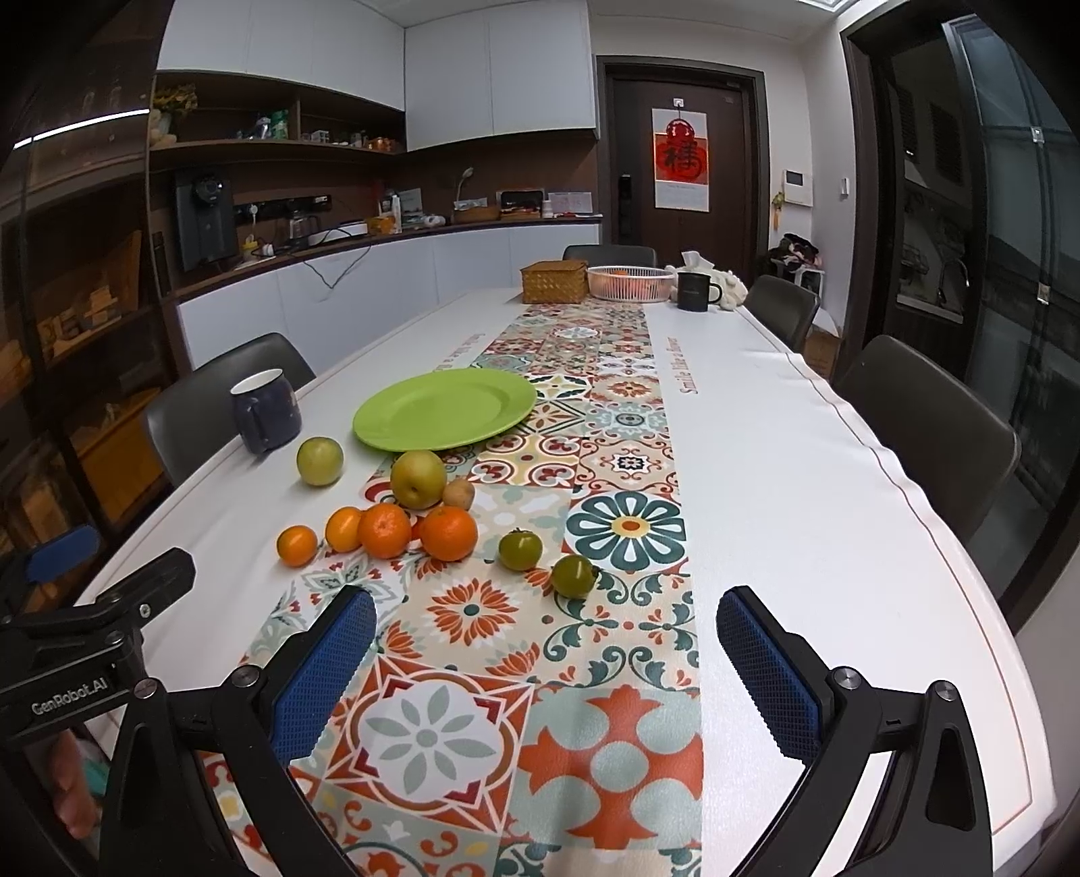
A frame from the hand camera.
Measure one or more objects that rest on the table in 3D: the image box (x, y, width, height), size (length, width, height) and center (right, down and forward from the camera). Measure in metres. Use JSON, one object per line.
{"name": "green tomato", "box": [551, 555, 47, 44], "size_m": [0.026, 0.018, 0.023], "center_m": [0.022, 0.090, 0.249]}
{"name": "green tomato", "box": [498, 530, 45, 41], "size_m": [0.029, 0.017, 0.025], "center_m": [-0.013, 0.079, 0.270]}
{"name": "orange fruit", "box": [419, 505, 59, 57], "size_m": [0.039, 0.026, 0.034], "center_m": [-0.064, 0.071, 0.280]}

